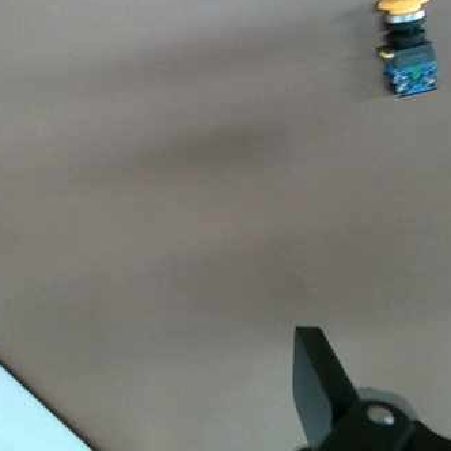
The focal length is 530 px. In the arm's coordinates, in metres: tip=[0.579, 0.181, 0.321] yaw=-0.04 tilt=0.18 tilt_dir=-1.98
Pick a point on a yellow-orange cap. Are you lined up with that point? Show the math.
Yellow-orange cap: pixel (404, 3)
Spot straight below the gripper: (187, 115)
Offset right in the image ≈ 0.172 m
Offset up in the image ≈ 0.096 m
Image right, in the arm's axes = (cos(yaw), sin(yaw)) = (cos(-0.04), sin(-0.04)) = (0.999, -0.040)
Image up, in the arm's axes = (-sin(yaw), cos(yaw)) = (0.040, 0.999)
Move = offset right × image right + offset up × image up = 0.172 × (0.999, -0.040) + 0.096 × (0.040, 0.999) = (0.176, 0.089) m
New position = tip + move = (0.579, 0.181) + (0.176, 0.089) = (0.755, 0.270) m
Distance to move = √(0.176² + 0.089²) = 0.197 m
Lined up (within 0.02 m)? 0.197 ≥ 0.02, so no
